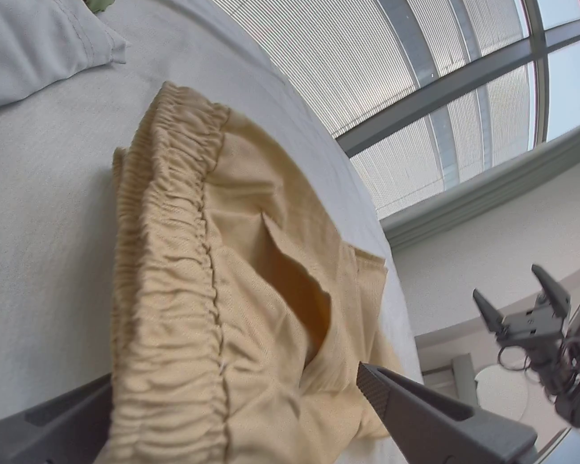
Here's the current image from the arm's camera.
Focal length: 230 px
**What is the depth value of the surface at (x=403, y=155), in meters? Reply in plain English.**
The z-distance from the camera to the surface at (x=403, y=155) is 1.447 meters.

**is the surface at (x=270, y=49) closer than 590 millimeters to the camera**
No

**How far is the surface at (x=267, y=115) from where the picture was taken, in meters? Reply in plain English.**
Relative to the camera, the surface at (x=267, y=115) sits at a depth of 0.362 meters.

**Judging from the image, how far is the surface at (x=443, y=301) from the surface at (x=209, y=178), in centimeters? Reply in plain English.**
Straight-line distance, the surface at (x=443, y=301) to the surface at (x=209, y=178): 198.1 centimeters.

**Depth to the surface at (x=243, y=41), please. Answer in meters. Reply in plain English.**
From the lens, the surface at (x=243, y=41) is about 0.549 meters away.

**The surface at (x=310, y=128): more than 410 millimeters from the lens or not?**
Yes

